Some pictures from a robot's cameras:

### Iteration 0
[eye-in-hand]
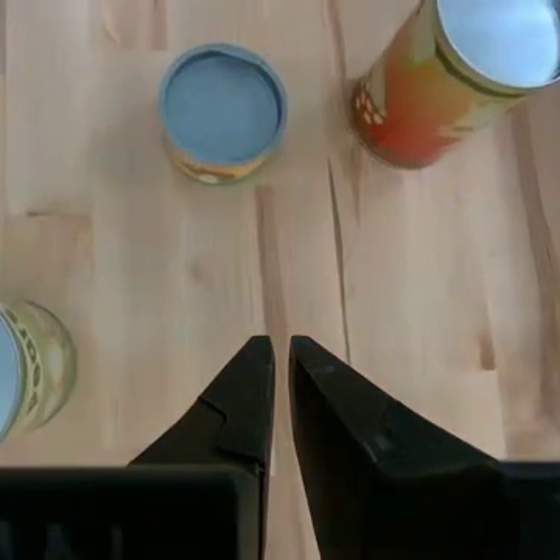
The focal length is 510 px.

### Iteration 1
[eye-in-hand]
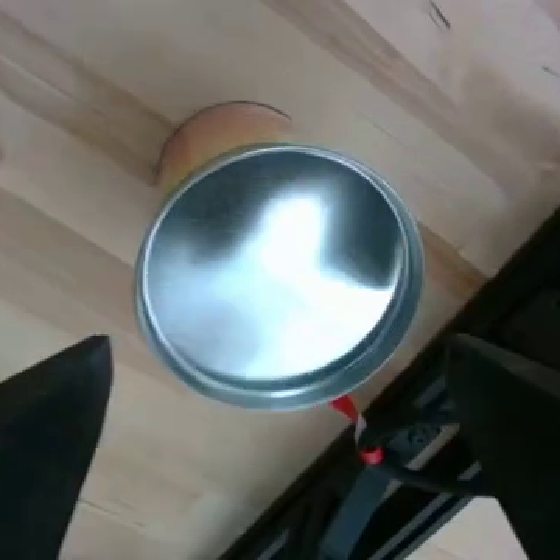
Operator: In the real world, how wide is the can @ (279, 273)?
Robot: Around 7.0 centimetres.
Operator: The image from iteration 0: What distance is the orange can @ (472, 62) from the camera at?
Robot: Around 19.9 centimetres.
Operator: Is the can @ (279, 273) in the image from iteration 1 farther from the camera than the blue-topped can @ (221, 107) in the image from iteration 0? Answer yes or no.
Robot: No.
